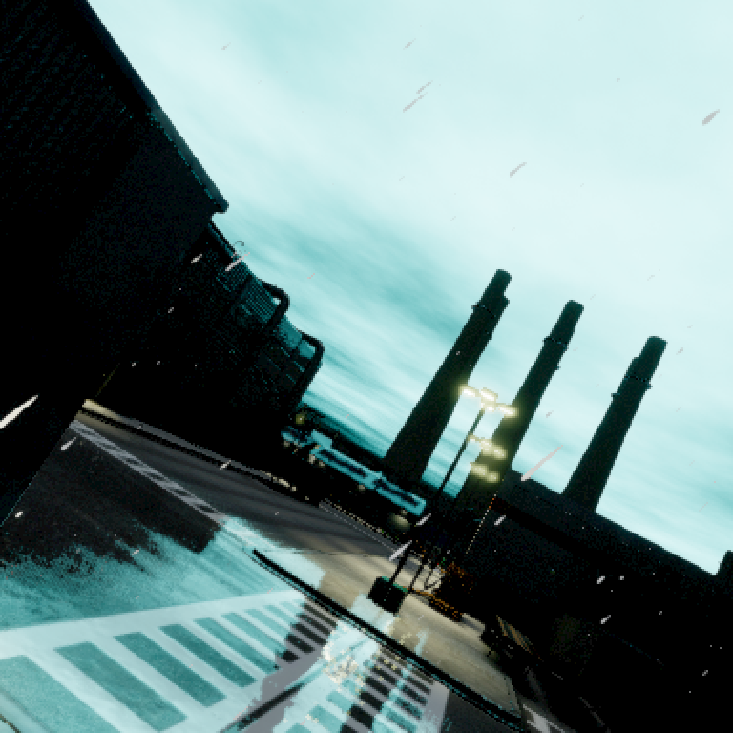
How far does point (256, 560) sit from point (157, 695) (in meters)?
12.9

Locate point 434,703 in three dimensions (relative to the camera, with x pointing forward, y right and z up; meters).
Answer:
(16.43, 1.85, -9.06)

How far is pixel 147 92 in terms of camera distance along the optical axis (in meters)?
3.73

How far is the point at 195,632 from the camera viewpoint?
38.7 ft

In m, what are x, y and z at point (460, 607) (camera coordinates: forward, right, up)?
(37.52, 5.88, -14.87)

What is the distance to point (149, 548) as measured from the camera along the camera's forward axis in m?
15.6

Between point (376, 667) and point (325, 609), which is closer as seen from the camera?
point (376, 667)

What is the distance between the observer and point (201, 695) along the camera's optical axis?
30.8ft

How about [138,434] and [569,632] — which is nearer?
[569,632]

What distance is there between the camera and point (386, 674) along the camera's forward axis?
54.3 feet

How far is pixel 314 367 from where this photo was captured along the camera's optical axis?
6927 cm

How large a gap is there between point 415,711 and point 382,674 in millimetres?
1731

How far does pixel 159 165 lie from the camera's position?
4.15 m

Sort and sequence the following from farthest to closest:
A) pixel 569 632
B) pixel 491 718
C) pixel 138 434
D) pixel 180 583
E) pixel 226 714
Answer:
pixel 138 434 → pixel 569 632 → pixel 491 718 → pixel 180 583 → pixel 226 714

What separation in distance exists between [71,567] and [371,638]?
1128 cm

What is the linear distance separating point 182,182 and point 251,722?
8438 millimetres

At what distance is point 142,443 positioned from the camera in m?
36.3

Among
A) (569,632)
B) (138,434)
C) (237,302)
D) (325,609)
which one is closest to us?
(325,609)

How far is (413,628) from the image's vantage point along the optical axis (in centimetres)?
2445

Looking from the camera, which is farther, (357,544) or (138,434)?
(357,544)

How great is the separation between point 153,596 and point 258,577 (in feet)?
23.8

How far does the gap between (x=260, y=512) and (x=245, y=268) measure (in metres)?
22.9

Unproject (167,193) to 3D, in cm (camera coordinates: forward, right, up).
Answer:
(433, -140, 121)
